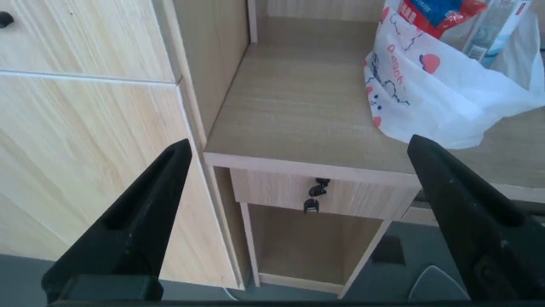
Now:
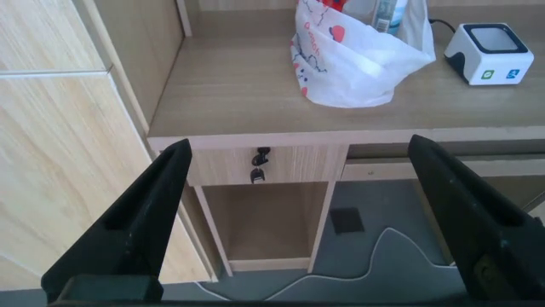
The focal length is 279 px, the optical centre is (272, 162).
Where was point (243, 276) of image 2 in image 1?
[269, 289]
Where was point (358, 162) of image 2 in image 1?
[424, 207]
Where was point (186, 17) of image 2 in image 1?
[255, 23]
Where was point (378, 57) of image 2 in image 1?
[479, 98]
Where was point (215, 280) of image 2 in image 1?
[242, 288]
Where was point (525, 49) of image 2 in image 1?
out of view
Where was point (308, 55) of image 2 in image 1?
[385, 79]
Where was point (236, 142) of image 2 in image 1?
[295, 170]
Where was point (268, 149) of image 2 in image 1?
[328, 181]
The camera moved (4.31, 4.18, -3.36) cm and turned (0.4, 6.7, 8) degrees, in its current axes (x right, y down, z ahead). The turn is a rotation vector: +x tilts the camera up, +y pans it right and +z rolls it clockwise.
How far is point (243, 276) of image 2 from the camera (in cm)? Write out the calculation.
In image 1: (269, 289)
Lens distortion: small
Without the rotation = (269, 289) rotated by (-0.4, -6.7, -8) degrees = (254, 293)
Shift in y = 293 - 276 = 17 px
Pixels from centre = 293 - 162 = 131 px
Depth = (focal length * move down - pixels from centre * move ahead) / shift = (279 * 4.18 - 131 * (-3.36)) / 17 = (1166.22 - (-440.16)) / 17 = 1606.38 / 17 = 94.5 cm
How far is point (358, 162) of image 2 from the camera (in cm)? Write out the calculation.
In image 1: (424, 207)
Lens distortion: small
Without the rotation = (424, 207) rotated by (-0.4, -6.7, -8) degrees = (389, 188)
Shift in x = 389 - 358 = 31 px
Pixels from centre = 389 - 272 = 117 px
Depth = (focal length * move right - pixels from centre * move ahead) / shift = (279 * 4.31 - 117 * (-3.36)) / 31 = (1202.49 - (-393.12)) / 31 = 1595.61 / 31 = 51.5 cm
